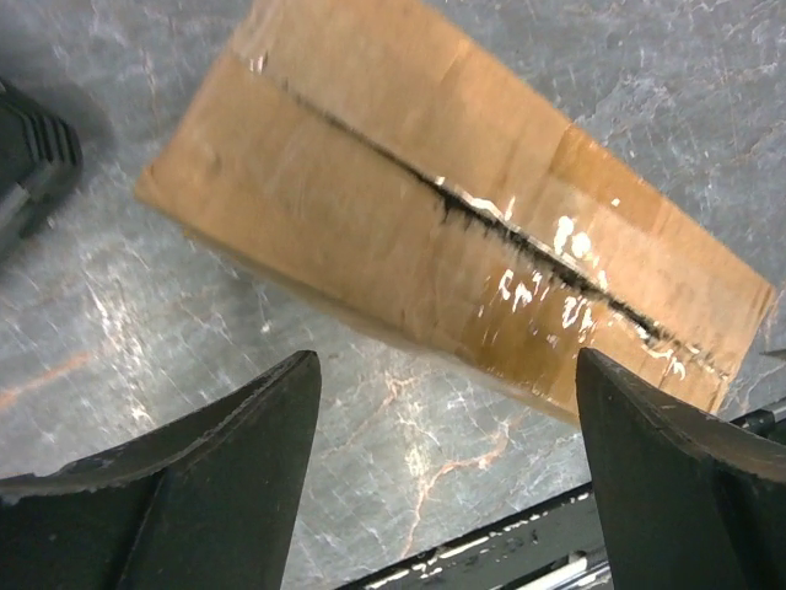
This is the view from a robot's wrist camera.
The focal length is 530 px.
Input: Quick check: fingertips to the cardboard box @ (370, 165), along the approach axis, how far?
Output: 2.7 cm
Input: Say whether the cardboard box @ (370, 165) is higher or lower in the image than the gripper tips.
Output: higher
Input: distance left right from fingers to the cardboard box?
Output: 1.8 cm left
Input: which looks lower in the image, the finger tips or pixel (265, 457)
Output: pixel (265, 457)
